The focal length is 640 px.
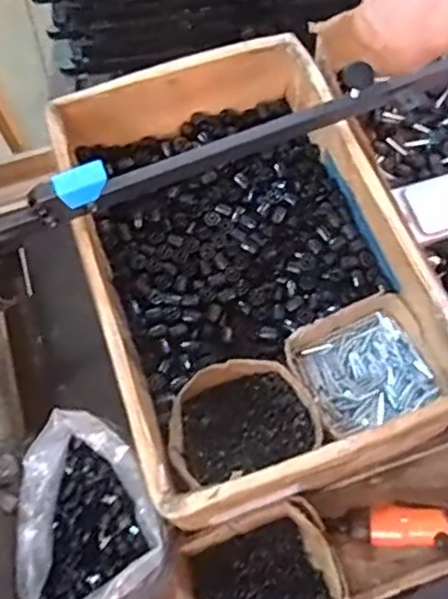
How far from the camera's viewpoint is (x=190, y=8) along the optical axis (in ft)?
5.166

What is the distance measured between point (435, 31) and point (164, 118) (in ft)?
1.450

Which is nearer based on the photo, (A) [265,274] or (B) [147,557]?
(B) [147,557]

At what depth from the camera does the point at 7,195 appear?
1.004 meters

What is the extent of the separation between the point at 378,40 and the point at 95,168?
31.3 cm

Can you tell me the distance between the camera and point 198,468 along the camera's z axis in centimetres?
74.7

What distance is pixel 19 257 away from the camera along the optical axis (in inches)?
37.15

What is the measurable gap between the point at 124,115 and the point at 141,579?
553 millimetres

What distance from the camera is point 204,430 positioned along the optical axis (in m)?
0.768

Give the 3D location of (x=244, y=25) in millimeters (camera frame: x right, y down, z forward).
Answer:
(54, -711, 1589)

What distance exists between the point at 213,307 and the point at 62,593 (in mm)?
353

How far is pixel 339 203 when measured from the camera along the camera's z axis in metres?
0.833

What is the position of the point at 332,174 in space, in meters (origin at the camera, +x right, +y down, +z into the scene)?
(0.146, -0.170, 0.844)

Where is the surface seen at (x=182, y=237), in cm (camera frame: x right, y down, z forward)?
(-5.6, -8.6, 85.8)

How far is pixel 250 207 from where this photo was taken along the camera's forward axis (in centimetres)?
86.4

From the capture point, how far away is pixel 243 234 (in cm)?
85.5

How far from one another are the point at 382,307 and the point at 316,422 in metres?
0.169

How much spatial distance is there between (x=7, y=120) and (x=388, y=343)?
99.8cm

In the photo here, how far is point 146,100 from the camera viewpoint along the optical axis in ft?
2.688
